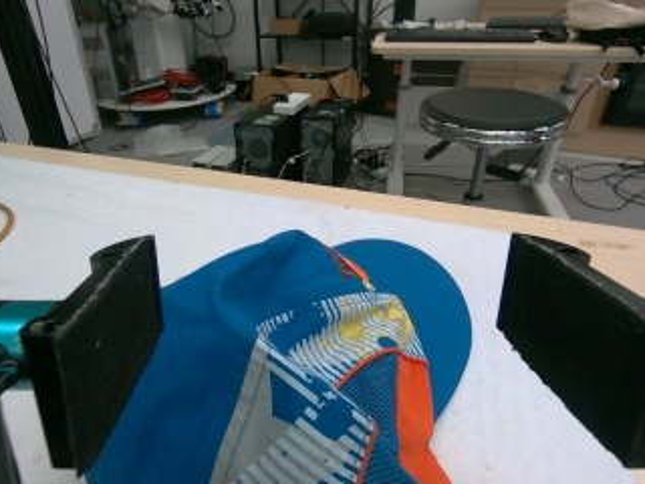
Question: which is deeper the blue cap @ <311, 353> or the point at <641, 432>
Answer in a sentence.
Answer: For the blue cap @ <311, 353> versus the point at <641, 432>, the deeper object is the blue cap @ <311, 353>.

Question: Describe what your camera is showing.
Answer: A patterned blue cap with orange trim lies on a white-covered table between two black gripper jaws, with a cluttered workroom behind it.

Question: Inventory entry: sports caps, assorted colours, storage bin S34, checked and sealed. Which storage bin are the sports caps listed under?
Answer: Bin S34

Question: How much more distant than the point at <242, 428> is the point at <254, 49> in millimeters? Answer in a sentence.
Answer: Subtracting the depth of the point at <242, 428> from that of the point at <254, 49> gives 3165 millimetres.

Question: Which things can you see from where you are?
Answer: I can see a cap, a round stool, a desk with keyboards, computer towers, cardboard boxes, shelving and a lot of cables.

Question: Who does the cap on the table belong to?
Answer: I can't tell from the picture who owns it.

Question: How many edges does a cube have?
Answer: Twelve edges

Question: Could you estimate how far the point at <422, 317> is from the camera in millimeters? Answer in a sentence.
Answer: The depth of the point at <422, 317> is 299 millimetres.

